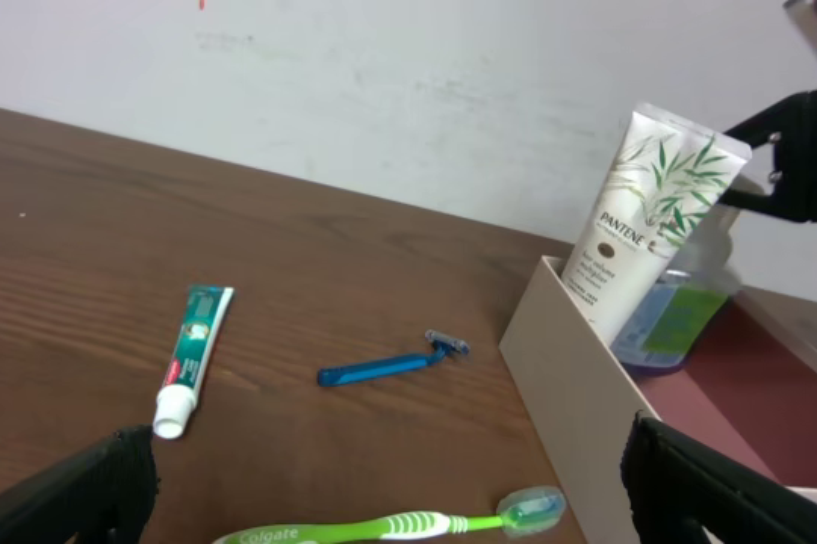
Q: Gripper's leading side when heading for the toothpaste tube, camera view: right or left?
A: Left
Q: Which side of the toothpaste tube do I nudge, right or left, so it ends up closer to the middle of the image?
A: Left
